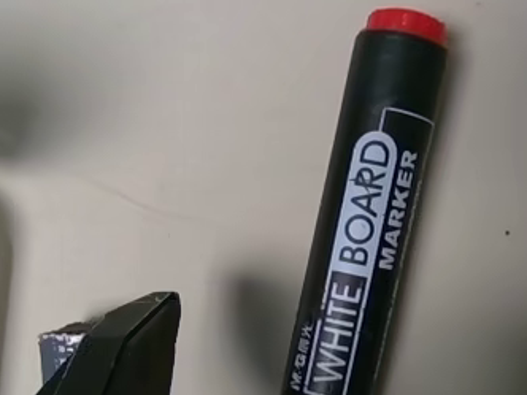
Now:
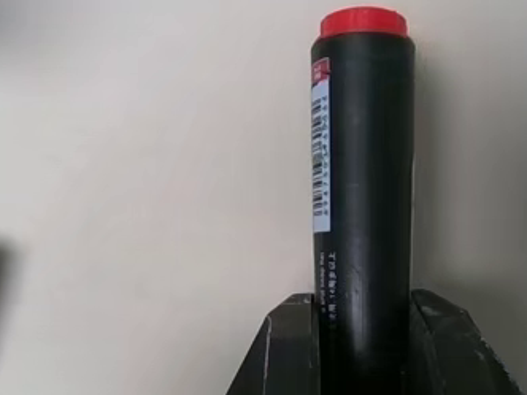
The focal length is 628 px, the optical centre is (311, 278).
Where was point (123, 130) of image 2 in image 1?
[208, 167]
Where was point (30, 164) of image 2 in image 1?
[141, 227]
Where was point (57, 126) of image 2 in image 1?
[153, 184]
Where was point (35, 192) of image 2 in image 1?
[152, 250]
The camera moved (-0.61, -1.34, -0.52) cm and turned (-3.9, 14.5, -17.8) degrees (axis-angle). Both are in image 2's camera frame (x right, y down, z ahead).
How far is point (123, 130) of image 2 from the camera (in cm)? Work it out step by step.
Same point in image 1: (208, 167)
Lens distortion: small
Without the rotation = (208, 167) rotated by (3.9, -14.5, 17.8) degrees = (84, 59)
Parallax in y = 59 − 130 = -71 px
Pixels from centre = 59 − 278 = -219 px
Depth = (focal length × move down − pixels from centre × move ahead) ÷ parallax = (628 × (-1.34) − (-219) × (-0.52)) ÷ (-71) = (-841.52 − 113.88) ÷ (-71) = -955.4 ÷ (-71) = 13.5 cm
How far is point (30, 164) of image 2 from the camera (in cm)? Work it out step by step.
Same point in image 1: (141, 227)
Lens distortion: small
Without the rotation = (141, 227) rotated by (3.9, -14.5, 17.8) degrees = (-12, 94)
Parallax in y = 94 − 164 = -70 px
Pixels from centre = 94 − 278 = -184 px
Depth = (focal length × move down − pixels from centre × move ahead) ÷ parallax = (628 × (-1.34) − (-184) × (-0.52)) ÷ (-70) = (-841.52 − 95.68) ÷ (-70) = -937.2 ÷ (-70) = 13.4 cm
